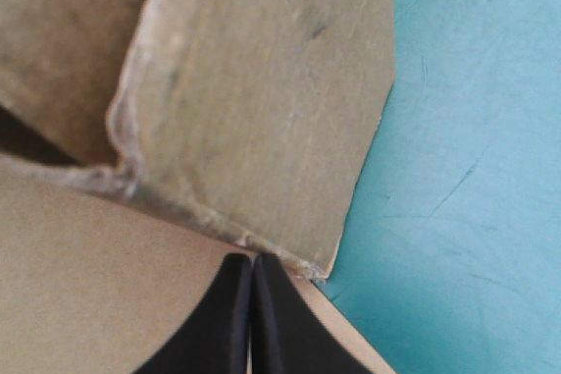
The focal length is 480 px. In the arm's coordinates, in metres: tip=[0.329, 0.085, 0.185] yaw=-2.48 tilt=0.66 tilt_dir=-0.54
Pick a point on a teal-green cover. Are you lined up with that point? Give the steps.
Teal-green cover: at (483, 96)
Going straight down, the gripper lands at: (308, 286)
Gap right in the image ≈ 0.079 m
Gap up in the image ≈ 0.085 m
Image right, in the arm's axes = (cos(yaw), sin(yaw)) = (cos(-2.48), sin(-2.48)) = (-0.789, -0.614)
Image up, in the arm's axes = (-sin(yaw), cos(yaw)) = (0.614, -0.789)
Move = gap right × image right + gap up × image up = 0.079 × (-0.789, -0.614) + 0.085 × (0.614, -0.789) = (-0.010, -0.116) m
Target = tip + move = (0.329, 0.085) + (-0.010, -0.116) = (0.319, -0.031) m
Distance to move = √((-0.010)² + (-0.116)²) = 0.116 m
Lined up (within 0.02 m)? 0.116 ≥ 0.02, so no
